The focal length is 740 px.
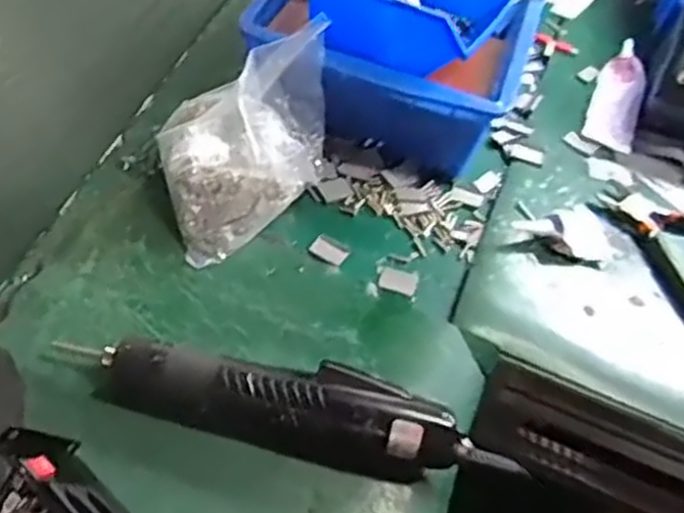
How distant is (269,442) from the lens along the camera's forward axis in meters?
0.434

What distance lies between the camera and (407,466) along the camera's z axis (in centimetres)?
43.5

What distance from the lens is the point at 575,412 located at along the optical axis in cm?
53.6

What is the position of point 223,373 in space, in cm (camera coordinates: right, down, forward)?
(-7.1, 6.7, 42.7)

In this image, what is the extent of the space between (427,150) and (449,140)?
1.8 centimetres

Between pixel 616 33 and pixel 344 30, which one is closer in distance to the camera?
pixel 344 30

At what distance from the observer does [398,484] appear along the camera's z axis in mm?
445

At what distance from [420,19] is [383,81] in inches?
1.82

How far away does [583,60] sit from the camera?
0.717 m

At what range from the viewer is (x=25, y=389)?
42.5 centimetres

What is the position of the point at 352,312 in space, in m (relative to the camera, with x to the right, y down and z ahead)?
(0.002, 0.037, 0.513)

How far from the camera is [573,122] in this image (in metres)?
0.651

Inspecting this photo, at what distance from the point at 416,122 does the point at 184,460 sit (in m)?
0.295

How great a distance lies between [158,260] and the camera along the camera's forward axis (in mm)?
502

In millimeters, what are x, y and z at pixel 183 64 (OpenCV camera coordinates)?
(-138, -165, 620)

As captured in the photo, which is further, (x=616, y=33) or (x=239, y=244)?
(x=616, y=33)

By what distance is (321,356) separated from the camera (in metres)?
0.481

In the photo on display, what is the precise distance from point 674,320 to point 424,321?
0.164 meters

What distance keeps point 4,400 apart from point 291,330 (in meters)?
0.187

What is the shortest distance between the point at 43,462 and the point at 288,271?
0.232m
